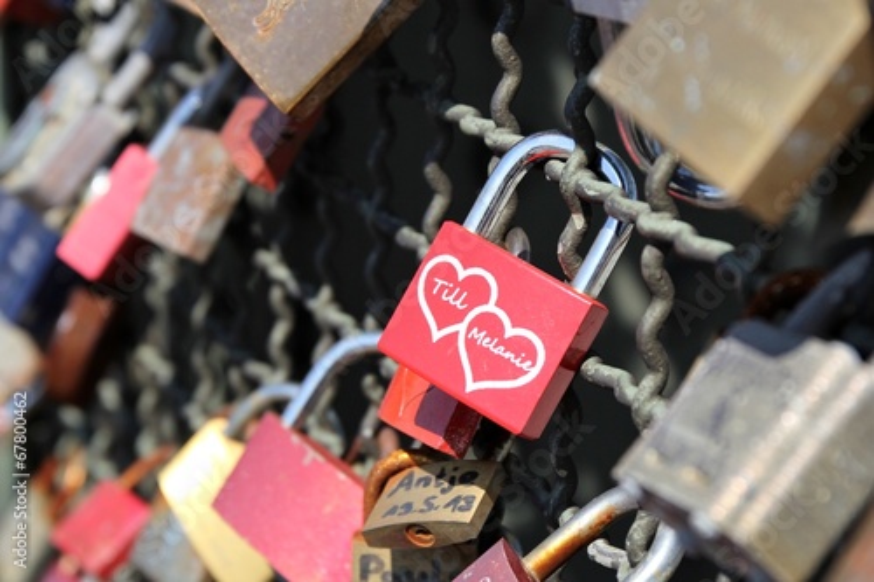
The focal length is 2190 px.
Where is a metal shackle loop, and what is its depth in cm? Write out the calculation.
Location: (518, 172)
Edges: (499, 163), (626, 243)
Apparent size = √((626 − 499)² + (243 − 163)²) = 150 px
Physical size ≈ 3.5 cm
Depth = focal length × physical size / apparent size = 2190 × 3.5 / 150 = 51.1 cm
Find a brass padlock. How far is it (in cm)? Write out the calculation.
Location: (432, 502)
Edges: (364, 525), (504, 478)
Apparent size = √((504 − 364)² + (525 − 478)²) = 148 px
Physical size ≈ 3.3 cm
Depth = focal length × physical size / apparent size = 2190 × 3.3 / 148 = 48.8 cm
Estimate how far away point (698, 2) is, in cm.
40.8
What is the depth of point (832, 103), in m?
0.402
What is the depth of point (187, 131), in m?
0.633
